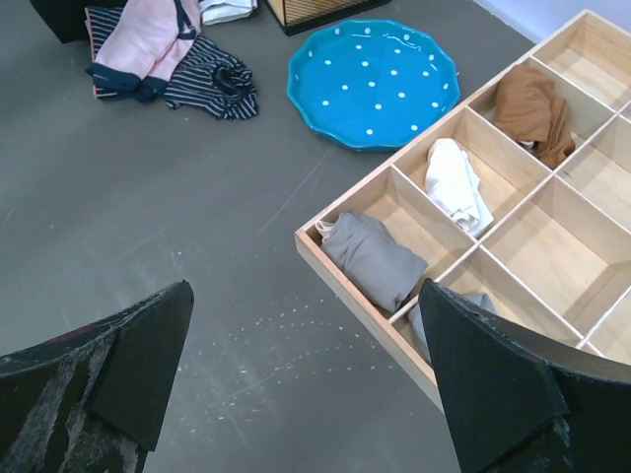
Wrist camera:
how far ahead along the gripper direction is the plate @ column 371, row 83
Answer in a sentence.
Projected onto the approach axis, the distance from the fingertips to the plate @ column 371, row 83 comes to 35.6 cm.
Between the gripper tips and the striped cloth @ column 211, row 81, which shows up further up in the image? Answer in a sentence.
The striped cloth @ column 211, row 81 is further up in the image.
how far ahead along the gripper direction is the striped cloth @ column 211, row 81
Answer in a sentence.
Projected onto the approach axis, the distance from the fingertips to the striped cloth @ column 211, row 81 comes to 35.6 cm.
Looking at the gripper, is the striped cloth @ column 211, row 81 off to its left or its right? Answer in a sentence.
In the photo, the striped cloth @ column 211, row 81 is found to the left of the gripper.
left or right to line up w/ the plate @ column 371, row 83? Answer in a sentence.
Relative to the gripper, the plate @ column 371, row 83 is on the right.
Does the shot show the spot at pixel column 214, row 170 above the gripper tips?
Yes.
